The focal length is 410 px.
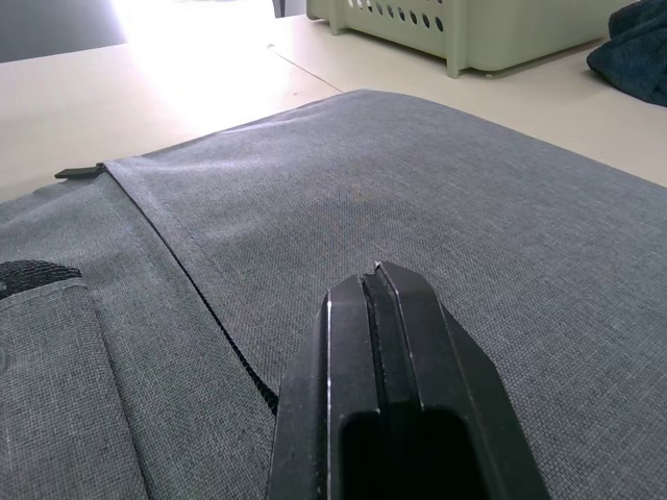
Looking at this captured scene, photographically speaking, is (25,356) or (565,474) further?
(25,356)

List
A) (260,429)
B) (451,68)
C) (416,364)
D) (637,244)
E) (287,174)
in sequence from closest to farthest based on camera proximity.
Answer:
(416,364) → (260,429) → (637,244) → (287,174) → (451,68)

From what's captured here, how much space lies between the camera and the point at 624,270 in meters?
0.122

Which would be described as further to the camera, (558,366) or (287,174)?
(287,174)

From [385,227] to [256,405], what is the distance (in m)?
0.077

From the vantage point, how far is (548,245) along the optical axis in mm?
132

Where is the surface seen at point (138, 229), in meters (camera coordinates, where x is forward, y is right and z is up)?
(0.163, -0.078, 0.007)

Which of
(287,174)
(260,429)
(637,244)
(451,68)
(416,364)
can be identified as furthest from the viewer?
(451,68)

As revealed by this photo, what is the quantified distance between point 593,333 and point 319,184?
0.109 metres

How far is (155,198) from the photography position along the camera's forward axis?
182 mm

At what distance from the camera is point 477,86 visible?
1.126ft

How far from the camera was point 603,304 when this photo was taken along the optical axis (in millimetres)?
111

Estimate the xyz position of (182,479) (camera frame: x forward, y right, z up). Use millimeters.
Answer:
(79, -29, -45)

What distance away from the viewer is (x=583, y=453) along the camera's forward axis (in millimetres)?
81

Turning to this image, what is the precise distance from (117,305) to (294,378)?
0.272ft

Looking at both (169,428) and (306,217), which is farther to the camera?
(306,217)

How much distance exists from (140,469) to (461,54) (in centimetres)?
39.5

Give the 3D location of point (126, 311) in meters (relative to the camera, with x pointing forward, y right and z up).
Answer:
(0.119, -0.060, -0.019)

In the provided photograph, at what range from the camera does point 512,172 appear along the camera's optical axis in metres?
0.176

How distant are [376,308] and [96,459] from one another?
0.213 feet

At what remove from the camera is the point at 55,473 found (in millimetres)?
79

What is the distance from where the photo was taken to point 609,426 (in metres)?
0.085
